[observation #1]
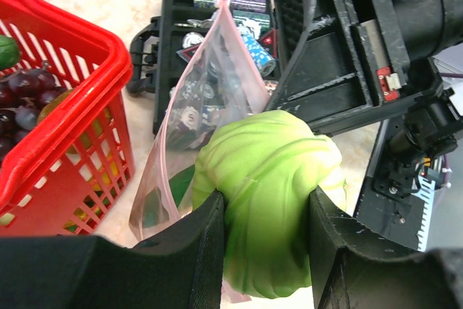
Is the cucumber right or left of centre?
Left.
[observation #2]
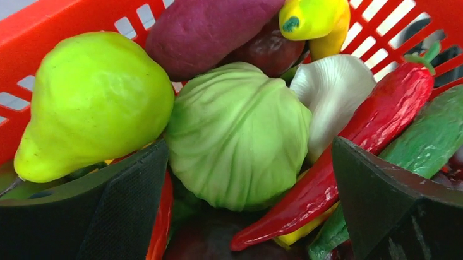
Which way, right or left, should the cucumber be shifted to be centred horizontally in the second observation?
Left.
